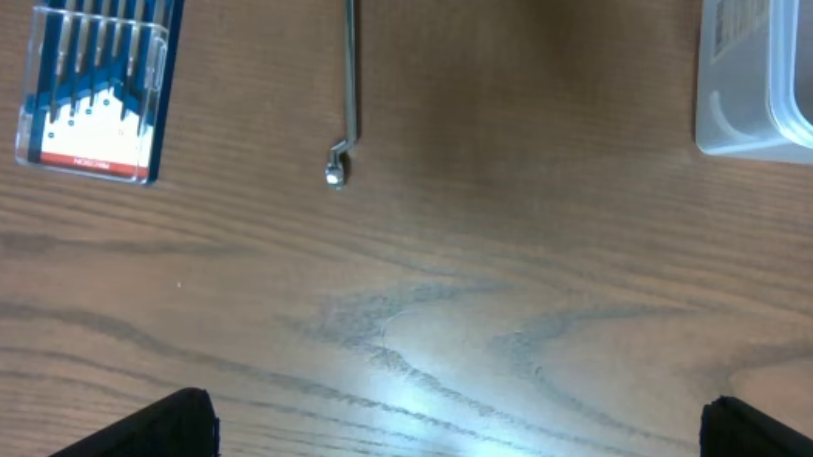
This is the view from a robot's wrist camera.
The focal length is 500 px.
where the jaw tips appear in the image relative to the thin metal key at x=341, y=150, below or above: below
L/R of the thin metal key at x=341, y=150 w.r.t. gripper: left
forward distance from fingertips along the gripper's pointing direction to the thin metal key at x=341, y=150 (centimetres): 20
